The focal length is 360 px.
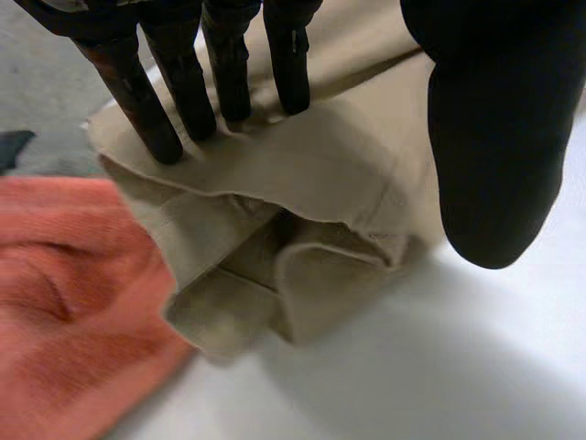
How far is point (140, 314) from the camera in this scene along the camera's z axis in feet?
0.609

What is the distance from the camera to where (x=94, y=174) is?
0.905 feet

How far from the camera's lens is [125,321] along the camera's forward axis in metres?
0.183

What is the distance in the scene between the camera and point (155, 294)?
194 millimetres

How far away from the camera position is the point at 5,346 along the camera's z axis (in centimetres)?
14.8
